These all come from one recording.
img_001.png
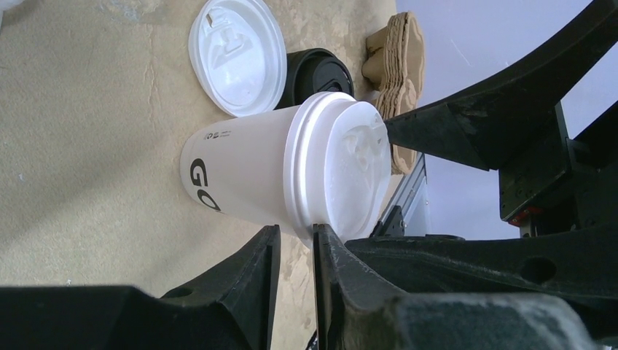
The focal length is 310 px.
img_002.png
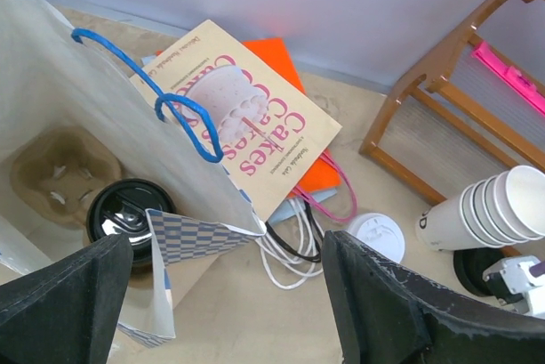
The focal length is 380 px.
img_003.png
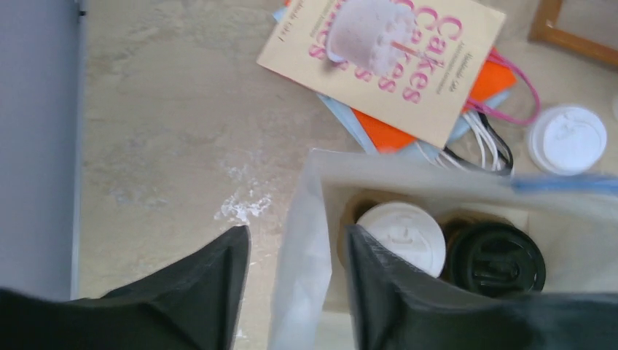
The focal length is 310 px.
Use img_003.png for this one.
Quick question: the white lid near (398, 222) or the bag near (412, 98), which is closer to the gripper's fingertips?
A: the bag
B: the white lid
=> B
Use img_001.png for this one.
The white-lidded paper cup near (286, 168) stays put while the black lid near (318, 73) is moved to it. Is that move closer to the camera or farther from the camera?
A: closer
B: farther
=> A
